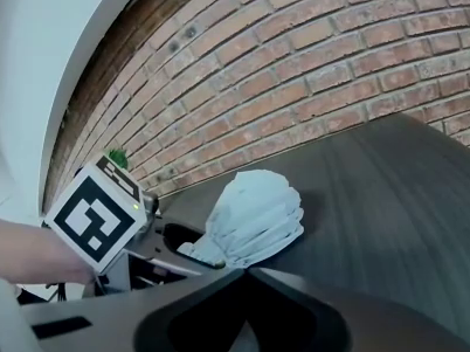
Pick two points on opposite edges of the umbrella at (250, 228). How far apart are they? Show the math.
True size ~ 10.4 cm
Opposite edges: (215, 202), (280, 251)
Apparent size = sqrt((280 - 215)**2 + (251 - 202)**2) = 81 px
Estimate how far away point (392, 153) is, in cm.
27.1
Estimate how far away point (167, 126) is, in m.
0.600
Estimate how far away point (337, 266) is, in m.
0.169
